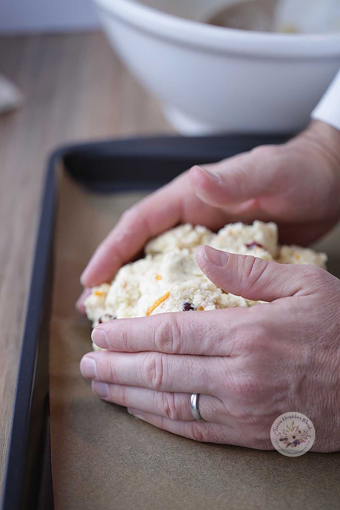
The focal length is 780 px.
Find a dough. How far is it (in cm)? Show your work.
Pixel: (184, 274)
Opposite edges: (86, 304), (324, 253)
Size in pixels = √((324 − 86)² + (304 − 253)²) = 243 px
True size ≈ 13.5 cm
Depth = focal length × true size / size in pixels = 780 × 13.5 / 243 = 43.3 cm
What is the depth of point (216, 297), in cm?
39.6
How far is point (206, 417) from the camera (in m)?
0.38
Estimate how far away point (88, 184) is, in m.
0.57
